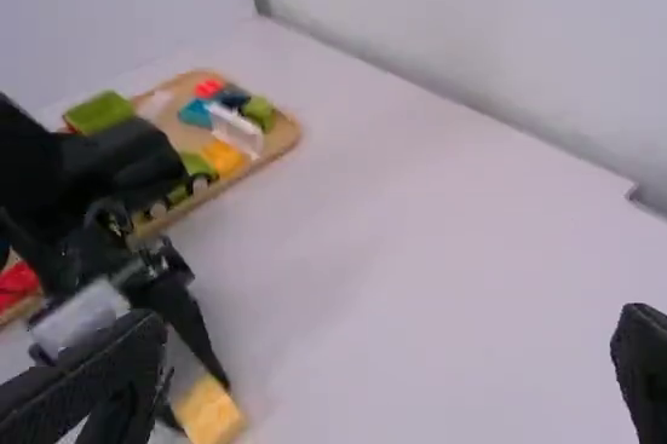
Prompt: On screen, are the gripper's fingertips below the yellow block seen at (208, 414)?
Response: No.

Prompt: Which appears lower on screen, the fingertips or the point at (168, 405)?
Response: In the photo, the point at (168, 405) appears lower than the fingertips.

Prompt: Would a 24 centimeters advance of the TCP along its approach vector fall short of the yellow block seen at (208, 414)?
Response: no

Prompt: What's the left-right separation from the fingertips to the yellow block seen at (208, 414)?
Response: It comes to 123 millimeters left.

